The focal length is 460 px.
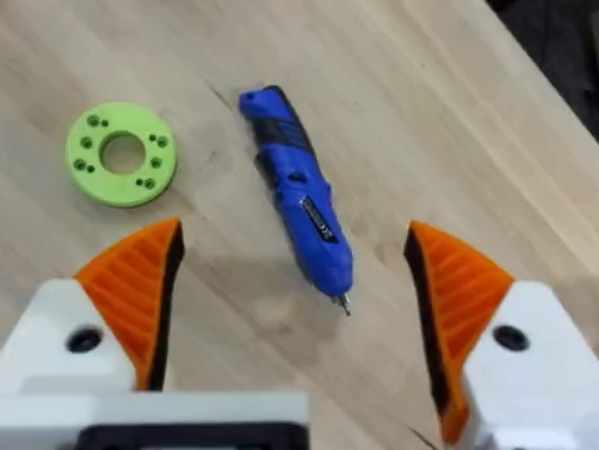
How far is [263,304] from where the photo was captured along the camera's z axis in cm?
44.7

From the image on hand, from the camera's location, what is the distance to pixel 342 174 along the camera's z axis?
459 millimetres

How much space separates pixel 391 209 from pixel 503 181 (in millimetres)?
144

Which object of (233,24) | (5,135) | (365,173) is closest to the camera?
(5,135)

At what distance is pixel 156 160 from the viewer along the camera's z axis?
389mm

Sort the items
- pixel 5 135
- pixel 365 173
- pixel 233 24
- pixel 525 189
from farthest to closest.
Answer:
1. pixel 525 189
2. pixel 365 173
3. pixel 233 24
4. pixel 5 135

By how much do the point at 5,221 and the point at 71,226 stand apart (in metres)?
0.050

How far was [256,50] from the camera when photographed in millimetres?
420

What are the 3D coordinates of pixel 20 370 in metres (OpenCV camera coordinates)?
(-0.068, 0.036, 0.110)

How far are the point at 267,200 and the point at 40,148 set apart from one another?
20.0 centimetres

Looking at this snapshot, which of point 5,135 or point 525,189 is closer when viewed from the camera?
point 5,135

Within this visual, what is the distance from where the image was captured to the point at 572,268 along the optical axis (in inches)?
22.27

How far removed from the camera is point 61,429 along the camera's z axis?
95 mm

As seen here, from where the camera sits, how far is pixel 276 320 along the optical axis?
45.3 centimetres

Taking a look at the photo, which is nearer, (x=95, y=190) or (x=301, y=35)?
(x=95, y=190)

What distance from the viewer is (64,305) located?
0.130m

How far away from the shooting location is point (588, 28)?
1.621 metres

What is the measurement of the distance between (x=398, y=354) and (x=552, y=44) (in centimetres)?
151.2

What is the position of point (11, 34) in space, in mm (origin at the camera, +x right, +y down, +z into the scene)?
(-232, -153, 358)

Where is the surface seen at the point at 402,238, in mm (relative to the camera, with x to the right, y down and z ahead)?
(109, 14, 488)

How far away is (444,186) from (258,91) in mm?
233

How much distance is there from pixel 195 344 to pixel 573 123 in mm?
494

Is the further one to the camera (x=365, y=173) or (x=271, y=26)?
(x=365, y=173)
